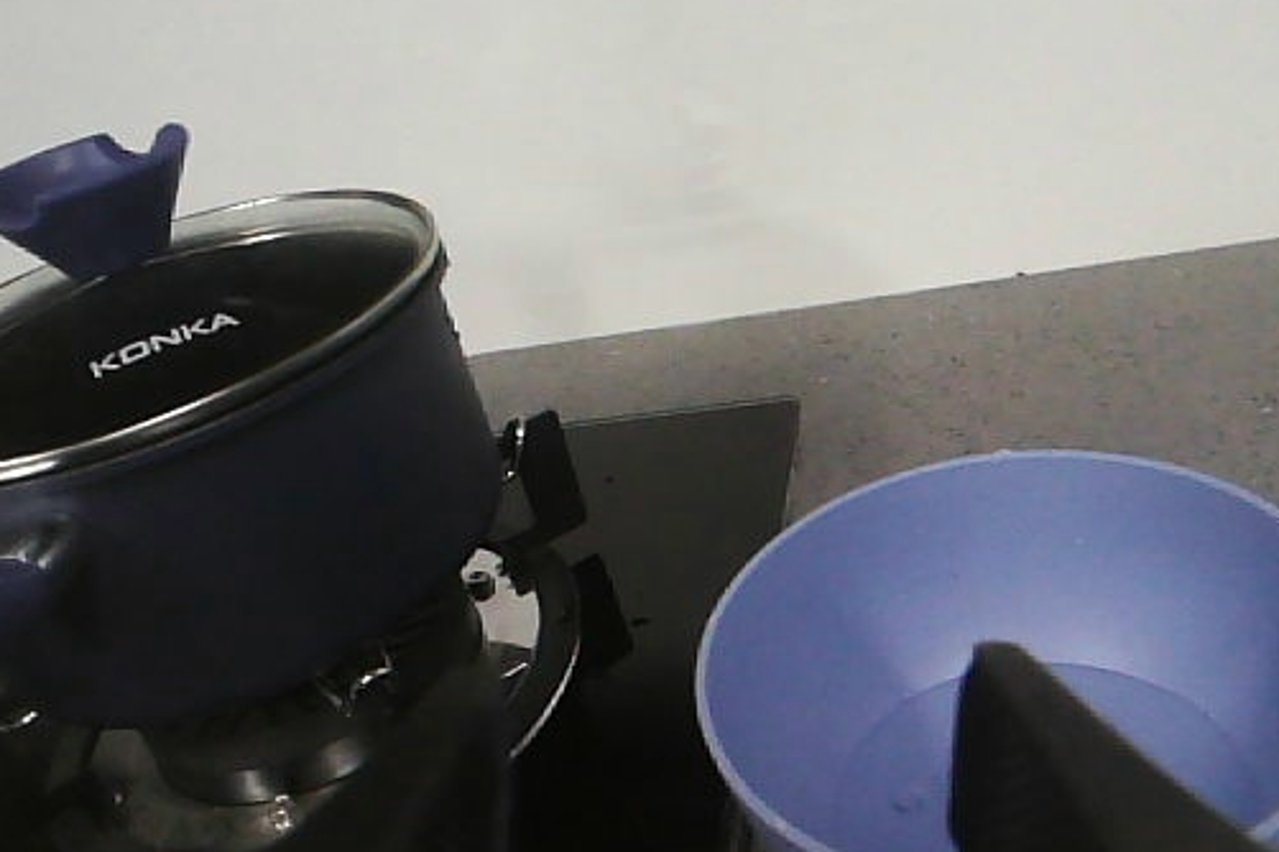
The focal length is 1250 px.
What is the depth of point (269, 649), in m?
0.330
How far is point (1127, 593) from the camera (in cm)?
35.1
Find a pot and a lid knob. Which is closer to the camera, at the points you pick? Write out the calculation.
Pot: pixel (205, 455), depth ≈ 30.3 cm
Lid knob: pixel (88, 202), depth ≈ 34.8 cm
Depths: 30.3 < 34.8
Closer to the camera: pot
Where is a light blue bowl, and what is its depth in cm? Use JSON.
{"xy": [1180, 603], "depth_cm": 33.4}
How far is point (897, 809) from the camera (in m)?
0.326
